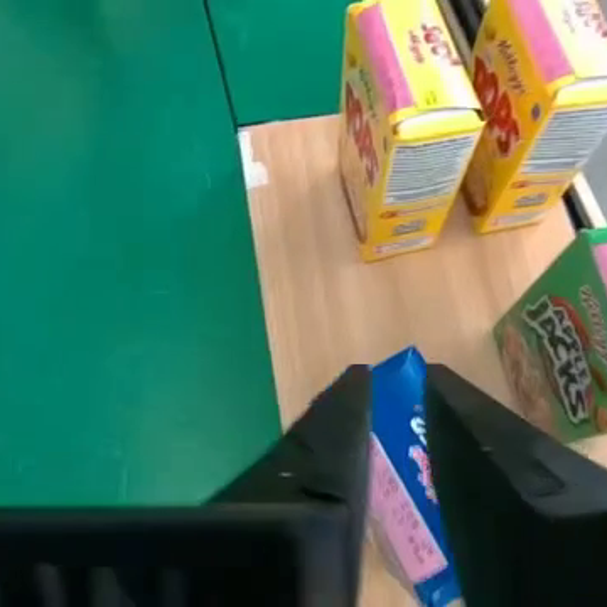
As a diptych made by cutting this image in two, which panel omits the yellow box @ (410, 103), right or left? Left
To keep a napkin apart from the blue cereal box @ (405, 513), which side of the photo, left or right, should it be placed on? Left
